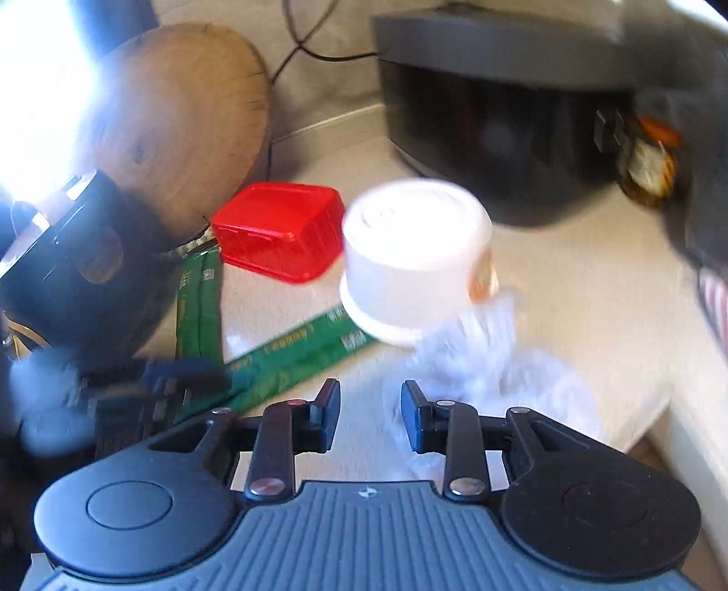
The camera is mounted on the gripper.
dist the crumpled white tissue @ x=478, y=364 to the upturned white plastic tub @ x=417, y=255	8.2 centimeters
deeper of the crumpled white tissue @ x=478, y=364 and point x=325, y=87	point x=325, y=87
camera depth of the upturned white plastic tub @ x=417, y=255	22.4 centimeters
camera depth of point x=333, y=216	33.8 centimeters
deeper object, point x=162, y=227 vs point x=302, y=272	point x=162, y=227
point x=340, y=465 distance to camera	21.8 centimeters
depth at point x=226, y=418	8.3 centimeters
